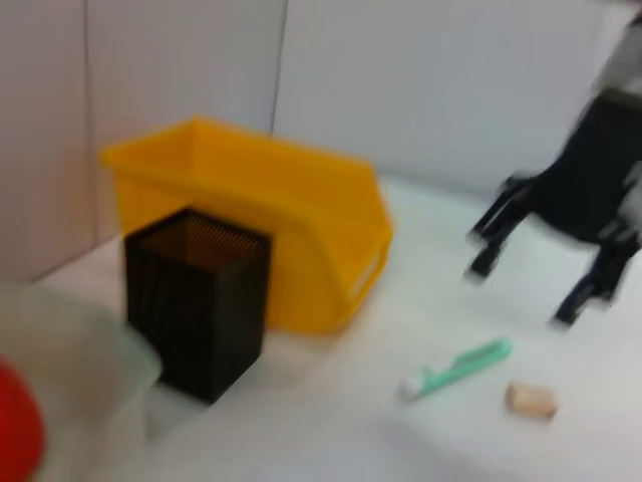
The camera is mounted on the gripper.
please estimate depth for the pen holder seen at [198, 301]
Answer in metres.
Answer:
Around 0.375 metres
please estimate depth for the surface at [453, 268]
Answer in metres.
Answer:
Around 0.623 metres
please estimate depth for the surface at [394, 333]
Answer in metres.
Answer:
Around 0.509 metres
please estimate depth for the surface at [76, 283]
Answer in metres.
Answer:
Around 0.513 metres
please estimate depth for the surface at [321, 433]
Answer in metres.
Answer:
Around 0.402 metres
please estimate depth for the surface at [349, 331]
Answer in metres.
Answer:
Around 0.505 metres
